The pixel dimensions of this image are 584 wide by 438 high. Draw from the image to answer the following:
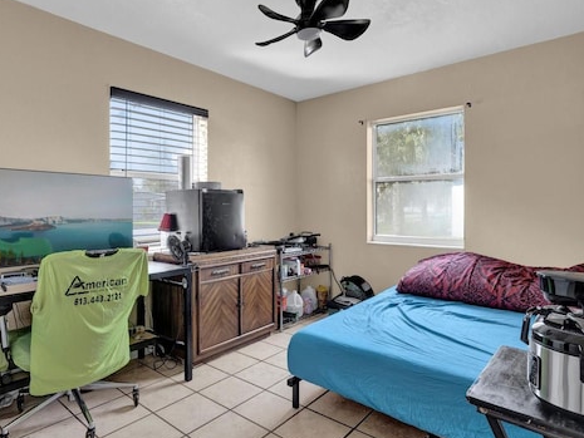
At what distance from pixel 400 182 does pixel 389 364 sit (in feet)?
8.97

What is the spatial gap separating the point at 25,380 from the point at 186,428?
922mm

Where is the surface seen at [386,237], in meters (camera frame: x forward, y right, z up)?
(4.42, 1.07, -0.21)

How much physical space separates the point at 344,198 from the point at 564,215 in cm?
205

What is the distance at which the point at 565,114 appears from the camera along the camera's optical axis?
11.0 ft

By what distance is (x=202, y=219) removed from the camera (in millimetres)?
3117

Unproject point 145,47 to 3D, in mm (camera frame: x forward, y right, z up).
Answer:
(3065, -1292, 1510)

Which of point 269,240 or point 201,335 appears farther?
point 269,240

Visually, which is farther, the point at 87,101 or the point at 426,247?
the point at 426,247

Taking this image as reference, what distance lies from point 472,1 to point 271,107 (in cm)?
241

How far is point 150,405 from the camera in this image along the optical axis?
7.60 ft

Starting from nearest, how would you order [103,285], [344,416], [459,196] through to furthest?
[103,285] → [344,416] → [459,196]

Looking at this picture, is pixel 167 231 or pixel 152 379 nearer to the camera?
pixel 152 379

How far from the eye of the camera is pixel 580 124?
10.8ft

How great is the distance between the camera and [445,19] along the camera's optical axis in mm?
2900

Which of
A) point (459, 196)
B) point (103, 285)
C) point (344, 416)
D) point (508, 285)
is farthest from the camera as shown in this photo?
point (459, 196)

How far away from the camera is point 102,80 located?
2.77 metres

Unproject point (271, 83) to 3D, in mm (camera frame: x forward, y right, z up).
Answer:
(4194, -247, 1564)

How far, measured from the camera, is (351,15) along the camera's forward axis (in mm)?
2782

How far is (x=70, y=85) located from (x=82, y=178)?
752mm

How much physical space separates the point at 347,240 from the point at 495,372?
10.6ft

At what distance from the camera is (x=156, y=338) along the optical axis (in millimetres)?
2574

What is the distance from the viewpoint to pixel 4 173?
2081 mm
